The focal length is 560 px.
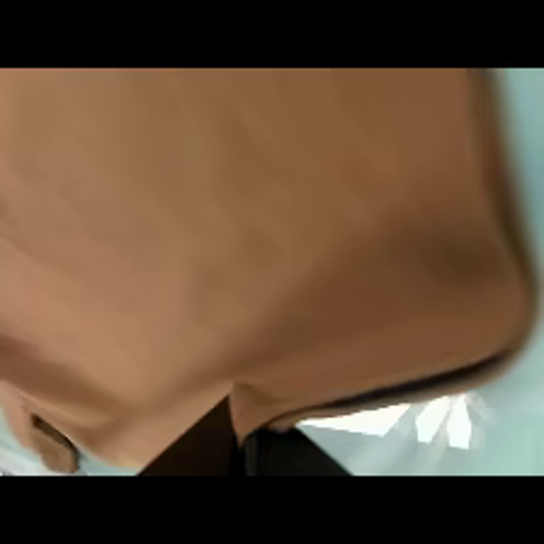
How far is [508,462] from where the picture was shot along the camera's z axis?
0.658ft

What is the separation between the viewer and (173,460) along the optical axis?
137mm

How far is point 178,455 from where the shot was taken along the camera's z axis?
5.53 inches

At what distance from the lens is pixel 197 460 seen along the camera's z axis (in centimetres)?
13.7

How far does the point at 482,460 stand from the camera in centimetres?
20.9
